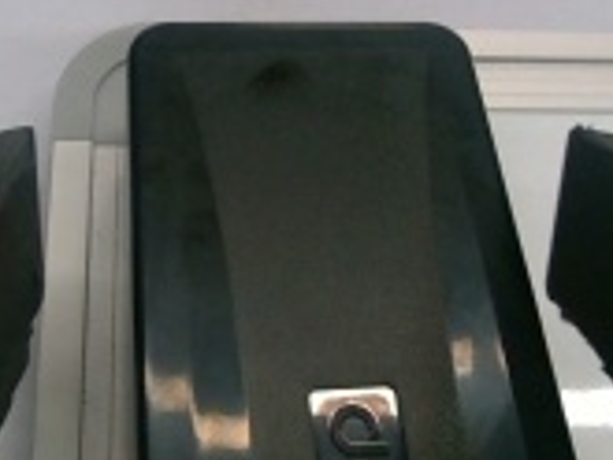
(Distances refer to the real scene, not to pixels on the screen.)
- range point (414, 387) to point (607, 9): 11.7 cm
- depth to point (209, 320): 9.7 cm
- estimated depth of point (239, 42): 11.4 cm
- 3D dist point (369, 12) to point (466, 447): 10.0 cm
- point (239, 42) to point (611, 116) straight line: 7.6 cm
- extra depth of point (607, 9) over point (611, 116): 2.5 cm
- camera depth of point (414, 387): 9.7 cm
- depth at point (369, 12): 16.7 cm
